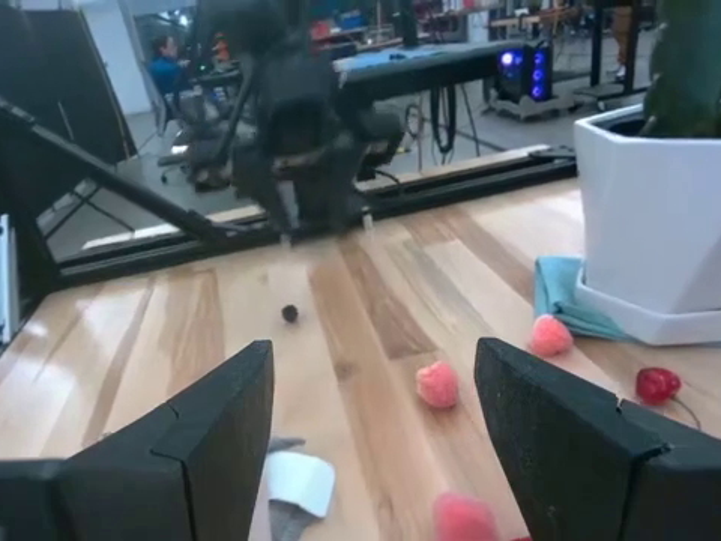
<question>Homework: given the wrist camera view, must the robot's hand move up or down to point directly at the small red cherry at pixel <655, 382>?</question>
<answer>Down.</answer>
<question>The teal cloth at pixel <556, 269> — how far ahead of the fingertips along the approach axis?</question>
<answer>11.7 inches.</answer>
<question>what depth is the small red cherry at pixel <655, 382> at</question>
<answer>11.5 inches.</answer>
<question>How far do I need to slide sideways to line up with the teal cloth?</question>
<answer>7.2 inches right.</answer>
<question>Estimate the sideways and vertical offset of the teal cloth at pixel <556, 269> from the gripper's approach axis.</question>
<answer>7.2 inches right and 3.4 inches down.</answer>
